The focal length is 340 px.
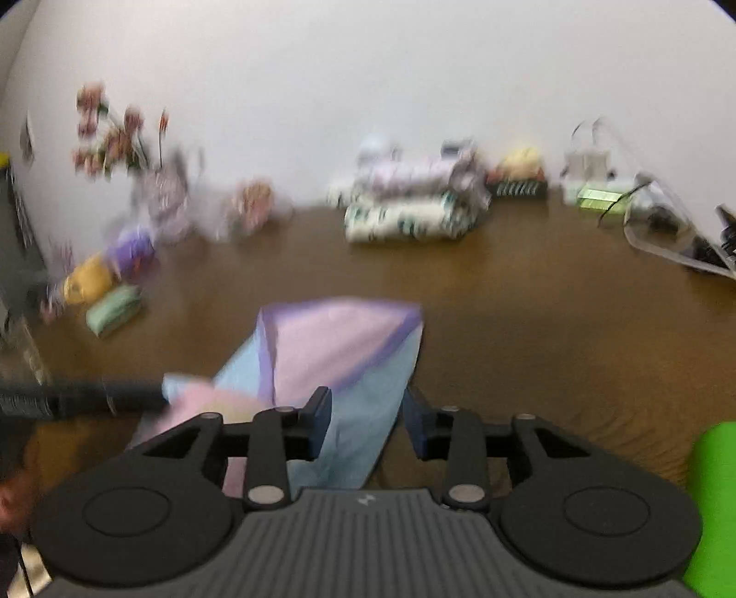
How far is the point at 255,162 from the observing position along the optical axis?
2.571 ft

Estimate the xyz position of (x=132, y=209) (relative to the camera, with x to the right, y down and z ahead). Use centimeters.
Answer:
(-94.9, -42.0, 109.6)

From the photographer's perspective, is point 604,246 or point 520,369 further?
point 604,246

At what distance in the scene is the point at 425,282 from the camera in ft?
1.146

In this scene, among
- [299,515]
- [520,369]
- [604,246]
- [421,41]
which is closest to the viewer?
[299,515]

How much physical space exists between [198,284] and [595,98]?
30.53 inches

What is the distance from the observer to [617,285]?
267mm

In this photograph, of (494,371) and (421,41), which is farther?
(421,41)

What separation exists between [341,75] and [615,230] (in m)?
0.587

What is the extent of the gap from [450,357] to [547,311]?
9.8cm

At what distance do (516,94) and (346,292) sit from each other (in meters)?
0.498

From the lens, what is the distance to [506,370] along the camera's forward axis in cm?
22.2

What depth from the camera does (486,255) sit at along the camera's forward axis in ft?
1.215

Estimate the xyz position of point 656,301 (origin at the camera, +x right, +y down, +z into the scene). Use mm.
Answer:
(264, -11, 233)

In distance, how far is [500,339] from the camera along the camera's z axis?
25.1 cm

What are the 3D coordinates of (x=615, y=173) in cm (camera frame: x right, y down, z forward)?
(46.7, -26.6, 48.5)

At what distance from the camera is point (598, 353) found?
0.208 metres

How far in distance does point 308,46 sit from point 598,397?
2.554 ft

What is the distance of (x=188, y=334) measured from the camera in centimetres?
37.2

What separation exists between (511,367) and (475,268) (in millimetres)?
156

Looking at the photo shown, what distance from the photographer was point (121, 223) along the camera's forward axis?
0.749 meters

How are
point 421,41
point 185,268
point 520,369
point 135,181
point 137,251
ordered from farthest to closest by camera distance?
point 135,181
point 137,251
point 185,268
point 421,41
point 520,369

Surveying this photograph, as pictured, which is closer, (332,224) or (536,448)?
(536,448)
